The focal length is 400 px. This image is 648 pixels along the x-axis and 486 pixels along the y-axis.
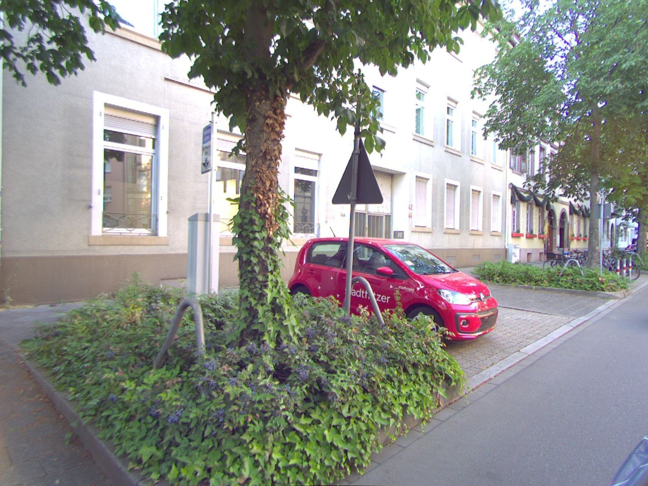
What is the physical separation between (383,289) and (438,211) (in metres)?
11.7

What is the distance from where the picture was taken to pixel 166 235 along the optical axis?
863cm

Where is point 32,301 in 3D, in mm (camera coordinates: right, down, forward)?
(-4979, 969, 7010)

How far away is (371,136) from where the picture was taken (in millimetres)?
3306

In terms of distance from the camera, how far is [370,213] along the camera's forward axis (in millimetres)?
14513

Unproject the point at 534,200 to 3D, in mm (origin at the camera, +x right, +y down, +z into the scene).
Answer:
(13453, -2626, 25294)

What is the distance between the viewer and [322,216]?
39.3ft

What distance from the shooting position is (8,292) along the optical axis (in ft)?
22.2

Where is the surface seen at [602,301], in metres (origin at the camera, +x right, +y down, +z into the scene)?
(6.98, 1.42, 9.90)

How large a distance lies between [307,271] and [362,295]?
127cm

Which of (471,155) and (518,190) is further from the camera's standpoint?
(518,190)

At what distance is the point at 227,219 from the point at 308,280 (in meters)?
3.96

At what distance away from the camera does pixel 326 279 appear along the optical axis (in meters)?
6.74

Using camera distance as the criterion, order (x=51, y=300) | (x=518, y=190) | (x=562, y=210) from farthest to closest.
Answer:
(x=562, y=210) > (x=518, y=190) > (x=51, y=300)

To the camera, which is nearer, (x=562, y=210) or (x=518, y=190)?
(x=518, y=190)

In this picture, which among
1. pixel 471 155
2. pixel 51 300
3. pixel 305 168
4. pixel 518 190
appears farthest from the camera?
pixel 518 190

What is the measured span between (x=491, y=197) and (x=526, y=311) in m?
13.4

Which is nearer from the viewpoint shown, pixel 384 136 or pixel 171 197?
pixel 384 136

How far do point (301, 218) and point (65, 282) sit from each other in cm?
778

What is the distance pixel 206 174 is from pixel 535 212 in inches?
797

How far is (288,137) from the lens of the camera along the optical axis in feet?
10.9

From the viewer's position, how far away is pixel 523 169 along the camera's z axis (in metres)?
23.7

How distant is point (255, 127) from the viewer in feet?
10.7
